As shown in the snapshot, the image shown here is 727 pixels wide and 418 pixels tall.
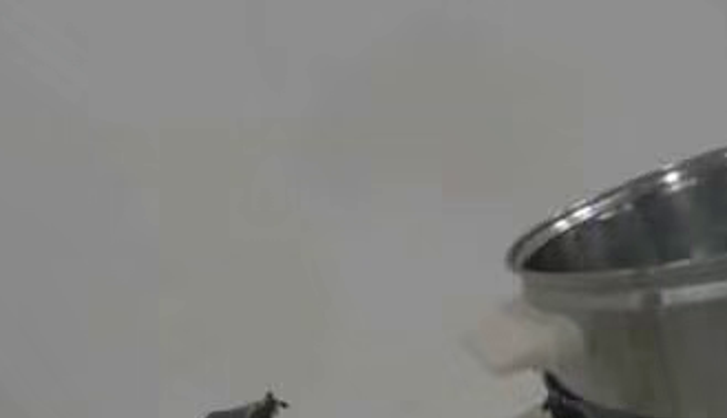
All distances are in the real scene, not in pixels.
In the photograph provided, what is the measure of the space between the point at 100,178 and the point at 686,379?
0.500 m

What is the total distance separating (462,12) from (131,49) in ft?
0.915

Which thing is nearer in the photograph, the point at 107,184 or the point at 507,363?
the point at 507,363

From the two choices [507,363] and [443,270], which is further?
[443,270]

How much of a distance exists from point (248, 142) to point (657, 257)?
0.340 meters

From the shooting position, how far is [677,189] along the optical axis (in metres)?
0.494

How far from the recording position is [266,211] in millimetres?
634

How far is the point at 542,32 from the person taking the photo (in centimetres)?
62.7

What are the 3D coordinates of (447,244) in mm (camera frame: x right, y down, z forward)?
(75, 32, 646)

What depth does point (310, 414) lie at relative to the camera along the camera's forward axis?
659 mm

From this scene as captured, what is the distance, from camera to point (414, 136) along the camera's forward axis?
631mm

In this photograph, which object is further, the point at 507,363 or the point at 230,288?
the point at 230,288

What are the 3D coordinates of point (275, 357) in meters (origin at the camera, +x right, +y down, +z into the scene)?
(-0.079, 0.133, 0.651)

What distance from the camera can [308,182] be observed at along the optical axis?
0.632 metres

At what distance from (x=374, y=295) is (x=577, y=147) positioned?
0.222m

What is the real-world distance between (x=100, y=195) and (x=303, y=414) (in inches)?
10.40

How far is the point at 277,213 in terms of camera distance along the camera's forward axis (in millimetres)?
635

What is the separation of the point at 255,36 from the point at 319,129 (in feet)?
0.305

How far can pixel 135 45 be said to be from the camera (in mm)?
612

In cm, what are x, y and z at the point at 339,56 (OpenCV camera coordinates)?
(-2.0, -12.8, 62.1)

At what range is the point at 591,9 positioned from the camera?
2.058 ft
